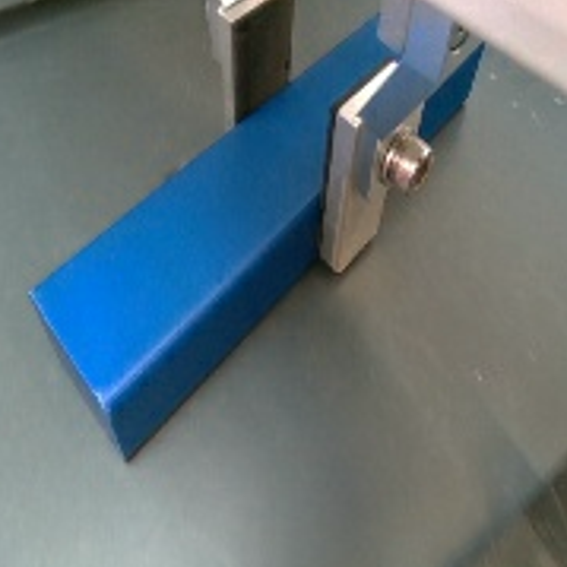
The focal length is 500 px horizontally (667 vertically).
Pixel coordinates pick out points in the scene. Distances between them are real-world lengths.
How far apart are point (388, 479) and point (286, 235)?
53 mm

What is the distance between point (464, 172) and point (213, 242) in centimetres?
8.8

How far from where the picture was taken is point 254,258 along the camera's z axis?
128 mm

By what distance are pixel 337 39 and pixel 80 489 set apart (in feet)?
0.512

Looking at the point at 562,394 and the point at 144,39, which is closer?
the point at 562,394

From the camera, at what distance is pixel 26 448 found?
0.115m

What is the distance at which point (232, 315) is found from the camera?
0.128 m

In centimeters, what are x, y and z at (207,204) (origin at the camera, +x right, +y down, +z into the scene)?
(-2.1, -1.6, 13.6)

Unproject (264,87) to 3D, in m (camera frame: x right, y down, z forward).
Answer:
(-0.006, -0.047, 0.157)

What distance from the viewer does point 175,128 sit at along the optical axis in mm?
171

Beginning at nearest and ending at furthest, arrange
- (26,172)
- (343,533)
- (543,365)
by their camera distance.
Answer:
(343,533) < (543,365) < (26,172)

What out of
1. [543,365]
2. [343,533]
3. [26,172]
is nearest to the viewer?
[343,533]

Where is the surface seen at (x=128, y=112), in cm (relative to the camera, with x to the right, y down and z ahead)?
(-5.5, -4.5, 17.4)

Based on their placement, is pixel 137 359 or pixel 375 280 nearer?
pixel 137 359

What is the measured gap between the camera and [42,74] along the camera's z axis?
183 millimetres

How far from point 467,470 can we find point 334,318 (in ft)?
0.142

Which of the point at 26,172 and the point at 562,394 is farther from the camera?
the point at 26,172

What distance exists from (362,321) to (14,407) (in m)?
0.091

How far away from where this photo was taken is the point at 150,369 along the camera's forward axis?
0.112 meters

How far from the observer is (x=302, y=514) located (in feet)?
0.362

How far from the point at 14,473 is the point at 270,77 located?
0.110m

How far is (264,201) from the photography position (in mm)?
137

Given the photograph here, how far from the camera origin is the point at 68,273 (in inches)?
4.76
